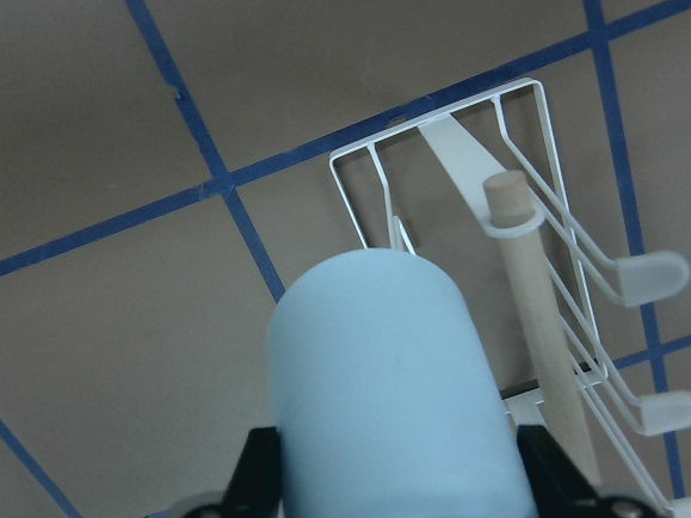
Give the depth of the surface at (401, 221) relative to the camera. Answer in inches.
14.1 inches.
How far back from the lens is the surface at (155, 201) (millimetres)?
350 millimetres.
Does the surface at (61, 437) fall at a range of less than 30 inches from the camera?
Yes.
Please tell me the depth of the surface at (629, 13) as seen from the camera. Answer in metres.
0.312 metres.
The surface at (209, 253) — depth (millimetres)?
366 millimetres.
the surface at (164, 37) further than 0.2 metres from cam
Yes.
